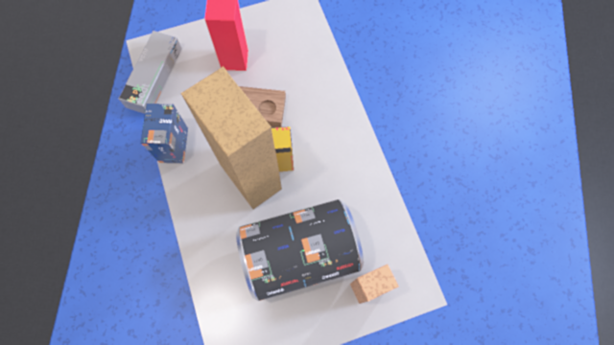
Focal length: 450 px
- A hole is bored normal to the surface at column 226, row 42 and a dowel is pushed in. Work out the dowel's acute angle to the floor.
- 0 degrees
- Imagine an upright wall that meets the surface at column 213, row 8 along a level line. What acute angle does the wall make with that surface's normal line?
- 0 degrees
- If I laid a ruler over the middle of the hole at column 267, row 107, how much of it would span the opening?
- 0.02 m
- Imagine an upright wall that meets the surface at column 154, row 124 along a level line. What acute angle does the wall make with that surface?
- 90 degrees
